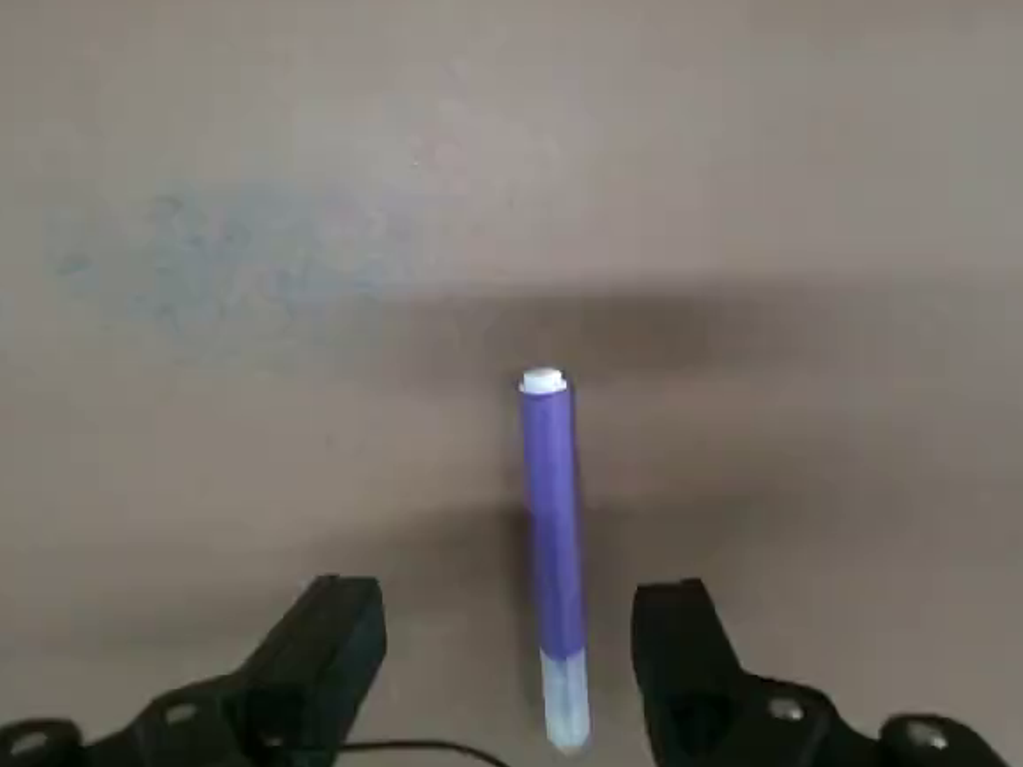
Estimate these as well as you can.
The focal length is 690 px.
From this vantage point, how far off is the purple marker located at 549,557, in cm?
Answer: 22.6 cm
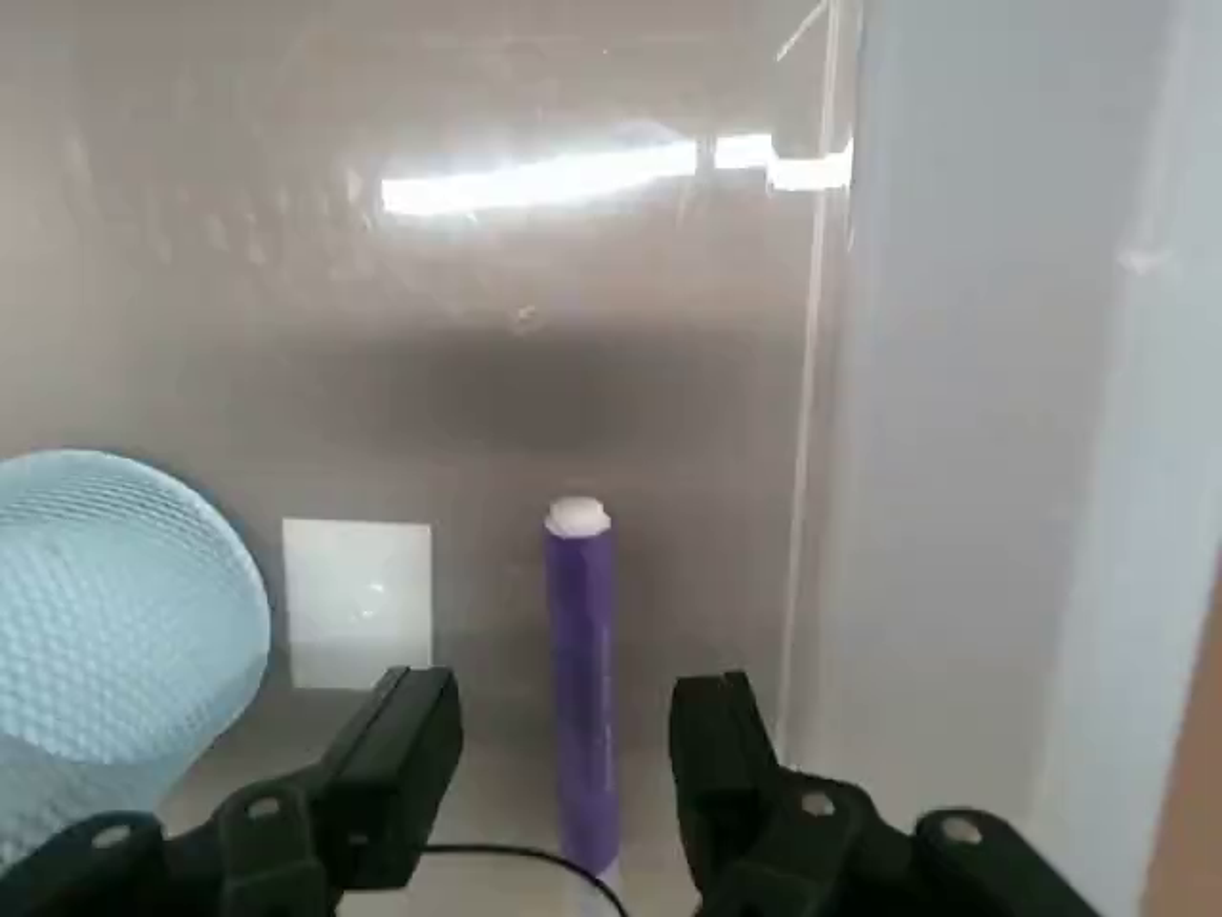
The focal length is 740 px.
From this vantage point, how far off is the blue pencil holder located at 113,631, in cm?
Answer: 12.9 cm
